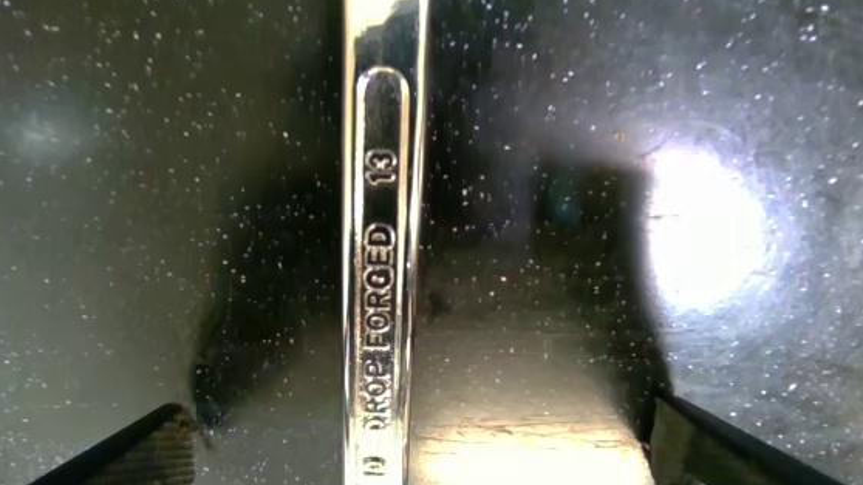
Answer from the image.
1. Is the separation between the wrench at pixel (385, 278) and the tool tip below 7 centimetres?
yes
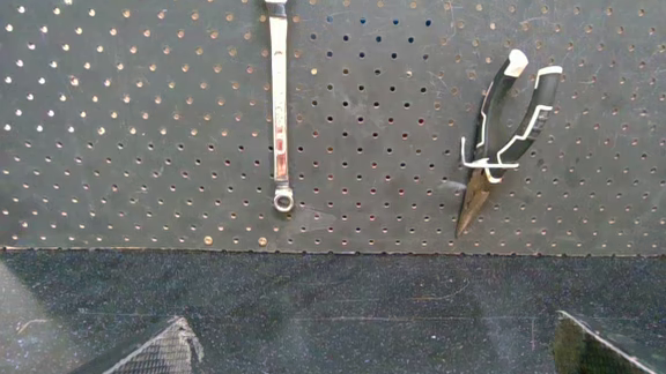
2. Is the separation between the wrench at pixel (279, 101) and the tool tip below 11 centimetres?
no
